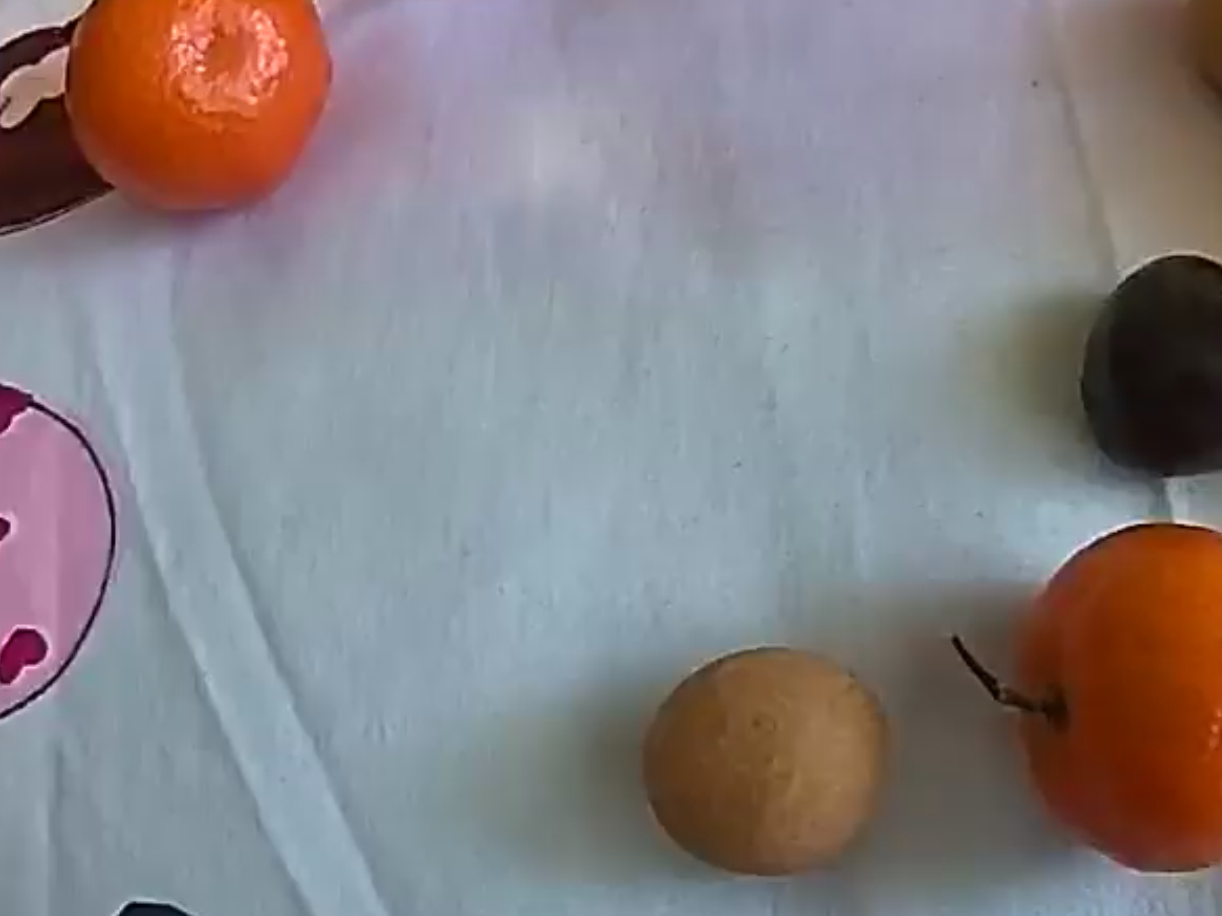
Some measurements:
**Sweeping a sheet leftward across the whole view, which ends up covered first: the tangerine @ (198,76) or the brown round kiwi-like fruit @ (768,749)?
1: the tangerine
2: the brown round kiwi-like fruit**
2

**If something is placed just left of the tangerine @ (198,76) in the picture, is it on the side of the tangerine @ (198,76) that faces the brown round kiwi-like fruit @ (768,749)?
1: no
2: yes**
1

